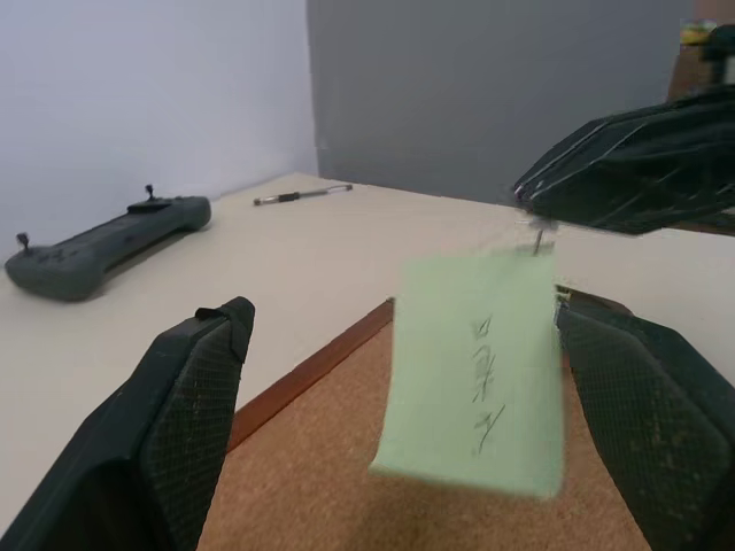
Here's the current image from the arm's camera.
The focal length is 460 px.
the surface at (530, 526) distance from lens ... 7 inches
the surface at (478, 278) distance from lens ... 5 inches
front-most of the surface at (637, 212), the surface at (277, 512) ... The surface at (637, 212)
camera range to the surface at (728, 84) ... 5 inches
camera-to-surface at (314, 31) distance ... 28 inches
